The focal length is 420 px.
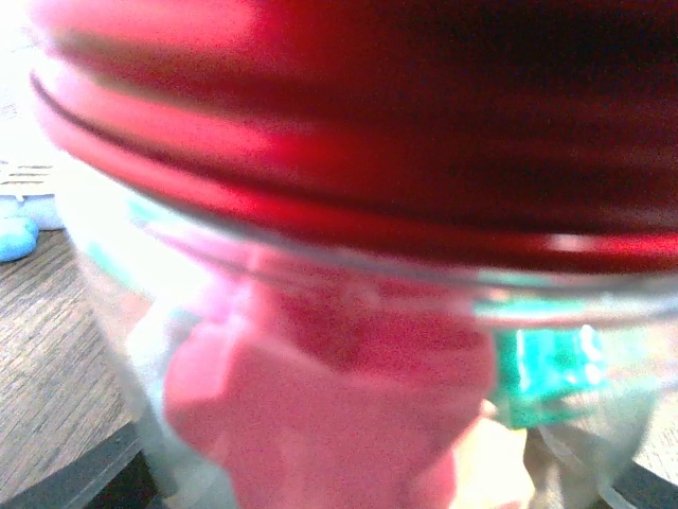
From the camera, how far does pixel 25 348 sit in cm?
13.4

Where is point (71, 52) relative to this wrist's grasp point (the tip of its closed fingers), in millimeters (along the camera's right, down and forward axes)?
(-137, -138, 111)

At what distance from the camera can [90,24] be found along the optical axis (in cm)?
19.9

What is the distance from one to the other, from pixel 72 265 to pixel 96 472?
0.136 metres

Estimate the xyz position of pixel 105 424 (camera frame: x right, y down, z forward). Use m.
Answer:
(-0.068, 0.047, 0.117)

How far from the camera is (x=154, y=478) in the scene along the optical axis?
0.058 m

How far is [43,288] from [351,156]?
5.42 inches

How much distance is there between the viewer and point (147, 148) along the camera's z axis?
19.9 cm

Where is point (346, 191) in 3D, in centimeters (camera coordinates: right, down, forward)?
(0.2, -3.1, 19.6)

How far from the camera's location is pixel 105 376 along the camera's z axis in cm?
12.9

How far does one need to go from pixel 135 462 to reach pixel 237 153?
16.1 centimetres

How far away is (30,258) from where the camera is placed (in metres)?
0.168

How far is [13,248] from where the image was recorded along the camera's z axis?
0.166 metres

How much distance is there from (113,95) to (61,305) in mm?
111

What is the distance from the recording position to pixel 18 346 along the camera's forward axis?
13.5 centimetres

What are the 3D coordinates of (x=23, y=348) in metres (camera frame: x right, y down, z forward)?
(-0.105, 0.030, 0.134)

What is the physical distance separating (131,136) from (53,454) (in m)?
0.146

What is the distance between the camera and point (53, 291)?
156 millimetres

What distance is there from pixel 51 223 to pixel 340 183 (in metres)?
0.132
